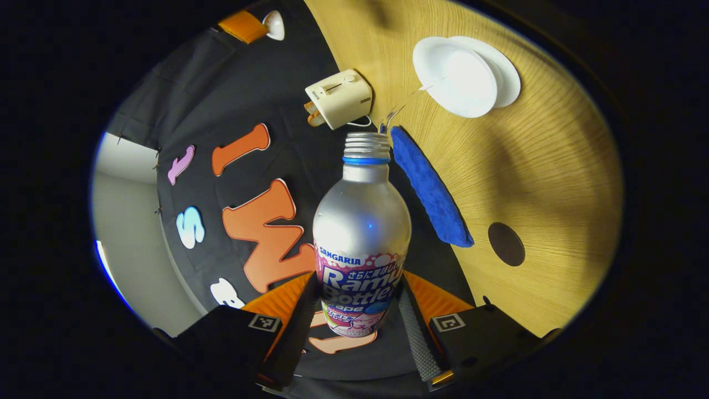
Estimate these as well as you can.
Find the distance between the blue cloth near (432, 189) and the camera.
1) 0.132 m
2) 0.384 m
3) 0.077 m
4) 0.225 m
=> 2
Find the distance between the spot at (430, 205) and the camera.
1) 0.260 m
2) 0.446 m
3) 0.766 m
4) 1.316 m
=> 2
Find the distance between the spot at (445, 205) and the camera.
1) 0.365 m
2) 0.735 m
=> 1
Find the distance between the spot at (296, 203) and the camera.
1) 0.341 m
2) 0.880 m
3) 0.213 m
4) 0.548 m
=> 4
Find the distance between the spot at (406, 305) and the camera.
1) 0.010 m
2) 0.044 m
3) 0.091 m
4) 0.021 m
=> 3
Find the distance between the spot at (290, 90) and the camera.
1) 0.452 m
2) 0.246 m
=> 1
